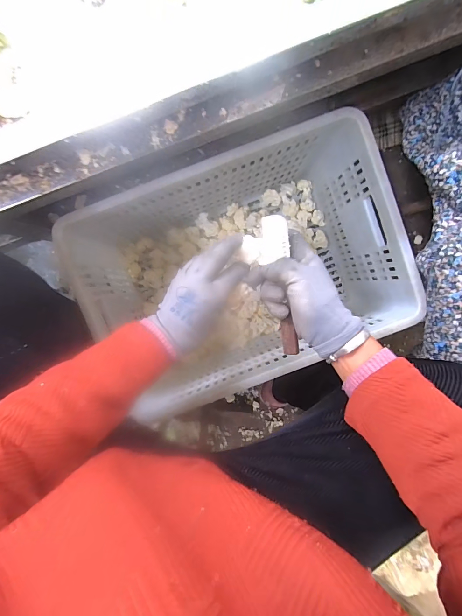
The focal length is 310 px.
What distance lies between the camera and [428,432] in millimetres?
251

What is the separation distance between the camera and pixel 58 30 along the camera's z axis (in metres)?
0.367

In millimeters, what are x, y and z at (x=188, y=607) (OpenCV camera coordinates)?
(-15, 103, 106)

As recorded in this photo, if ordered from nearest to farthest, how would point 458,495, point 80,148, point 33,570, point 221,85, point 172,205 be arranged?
point 33,570, point 458,495, point 221,85, point 80,148, point 172,205

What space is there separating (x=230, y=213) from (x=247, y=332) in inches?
10.86

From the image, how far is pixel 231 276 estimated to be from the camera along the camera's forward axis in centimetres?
35.1

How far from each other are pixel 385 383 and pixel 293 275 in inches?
5.28

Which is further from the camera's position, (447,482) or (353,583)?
(447,482)

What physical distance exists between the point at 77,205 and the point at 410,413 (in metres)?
0.527

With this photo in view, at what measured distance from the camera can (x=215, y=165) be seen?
0.478 metres

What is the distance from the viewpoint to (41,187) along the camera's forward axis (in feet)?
1.159

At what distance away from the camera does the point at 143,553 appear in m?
0.124

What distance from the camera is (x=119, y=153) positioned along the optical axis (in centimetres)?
35.3

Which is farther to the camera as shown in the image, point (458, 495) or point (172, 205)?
point (172, 205)

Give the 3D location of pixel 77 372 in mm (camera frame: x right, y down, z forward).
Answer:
(-150, 63, 301)

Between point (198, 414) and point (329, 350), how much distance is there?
0.524m

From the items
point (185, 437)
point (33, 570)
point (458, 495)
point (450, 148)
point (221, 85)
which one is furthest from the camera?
point (185, 437)

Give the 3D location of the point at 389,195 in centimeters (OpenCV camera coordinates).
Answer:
(24.3, -17.3, 47.5)

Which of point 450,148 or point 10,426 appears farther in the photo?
point 450,148

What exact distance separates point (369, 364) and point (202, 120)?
0.321 m

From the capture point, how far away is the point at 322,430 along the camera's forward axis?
1.205ft

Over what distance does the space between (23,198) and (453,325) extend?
54.9cm

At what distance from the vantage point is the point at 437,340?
42.1 cm
